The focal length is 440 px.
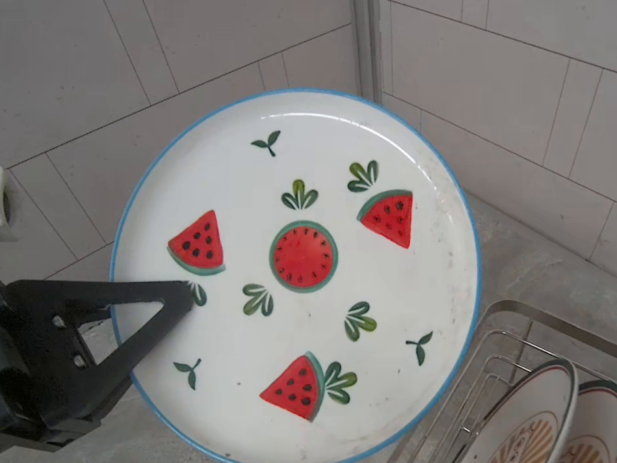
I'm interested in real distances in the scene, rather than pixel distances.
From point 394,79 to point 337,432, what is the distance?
58.9 cm

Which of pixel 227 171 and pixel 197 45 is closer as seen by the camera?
pixel 227 171

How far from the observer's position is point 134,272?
0.893 feet

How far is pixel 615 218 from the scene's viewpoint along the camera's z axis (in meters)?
0.482

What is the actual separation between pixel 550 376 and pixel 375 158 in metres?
0.188

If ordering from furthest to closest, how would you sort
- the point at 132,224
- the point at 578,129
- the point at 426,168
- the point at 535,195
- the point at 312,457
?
the point at 535,195, the point at 578,129, the point at 132,224, the point at 426,168, the point at 312,457

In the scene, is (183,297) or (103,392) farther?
(183,297)

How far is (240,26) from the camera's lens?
61.0 centimetres

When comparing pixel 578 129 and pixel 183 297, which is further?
pixel 578 129

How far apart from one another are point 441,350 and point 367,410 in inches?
1.97

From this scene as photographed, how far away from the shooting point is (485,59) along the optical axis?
556 mm

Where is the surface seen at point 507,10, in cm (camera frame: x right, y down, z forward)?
(22.5, -22.6, 50.9)

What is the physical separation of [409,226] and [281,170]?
0.273ft

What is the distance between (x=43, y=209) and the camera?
559 mm

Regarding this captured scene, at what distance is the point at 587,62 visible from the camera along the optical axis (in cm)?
45.2

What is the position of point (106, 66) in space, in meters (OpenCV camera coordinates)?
(-0.209, -0.157, 0.545)

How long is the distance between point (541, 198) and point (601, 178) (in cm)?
8.7

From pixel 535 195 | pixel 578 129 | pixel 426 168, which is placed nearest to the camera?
pixel 426 168

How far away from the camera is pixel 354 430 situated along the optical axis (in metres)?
0.221

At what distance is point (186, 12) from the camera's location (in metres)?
0.569

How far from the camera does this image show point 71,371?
0.730 ft

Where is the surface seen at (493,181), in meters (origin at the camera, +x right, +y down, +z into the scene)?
(0.268, -0.065, 0.620)

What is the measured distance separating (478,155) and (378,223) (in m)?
0.433
